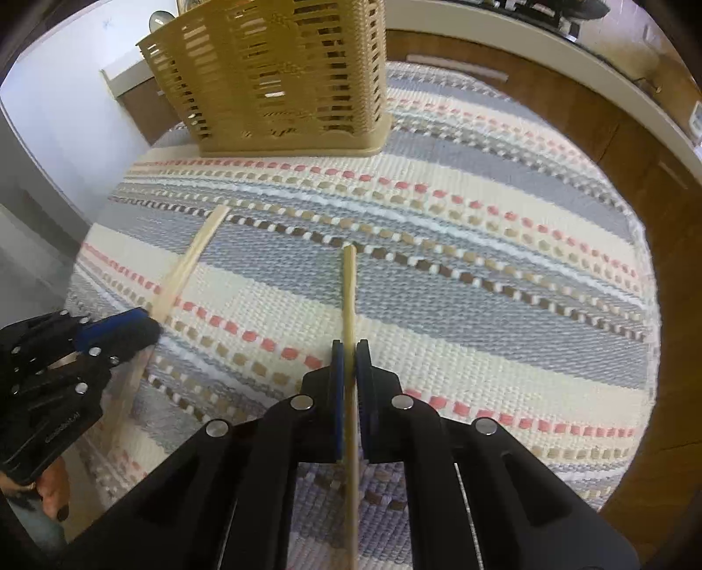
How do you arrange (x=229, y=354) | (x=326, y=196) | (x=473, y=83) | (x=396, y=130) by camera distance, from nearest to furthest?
(x=229, y=354), (x=326, y=196), (x=396, y=130), (x=473, y=83)

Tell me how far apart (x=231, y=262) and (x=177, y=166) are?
167mm

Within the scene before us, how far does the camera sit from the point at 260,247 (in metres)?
0.166

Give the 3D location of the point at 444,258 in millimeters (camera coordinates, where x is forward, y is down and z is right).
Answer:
(149, -15, 55)

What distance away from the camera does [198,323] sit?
0.149 meters

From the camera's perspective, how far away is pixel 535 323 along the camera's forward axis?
0.127 meters

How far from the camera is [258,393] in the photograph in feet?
0.423

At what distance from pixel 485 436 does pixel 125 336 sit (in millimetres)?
177

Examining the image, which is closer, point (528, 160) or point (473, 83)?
point (528, 160)

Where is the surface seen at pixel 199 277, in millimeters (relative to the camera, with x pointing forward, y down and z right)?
(163, -6, -101)

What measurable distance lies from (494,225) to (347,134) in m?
0.121

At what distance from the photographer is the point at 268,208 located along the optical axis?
0.586 feet

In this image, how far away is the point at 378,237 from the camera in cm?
16.0

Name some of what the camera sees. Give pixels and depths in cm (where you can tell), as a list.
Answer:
- mat [483, 263]: 14.5 cm
- single chopstick [349, 290]: 14.6 cm
- white wall [66, 110]

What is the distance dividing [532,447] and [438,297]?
0.102 m

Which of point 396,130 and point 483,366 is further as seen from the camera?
point 396,130

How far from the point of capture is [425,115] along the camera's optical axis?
0.208 m

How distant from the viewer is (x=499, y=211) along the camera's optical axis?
158 millimetres
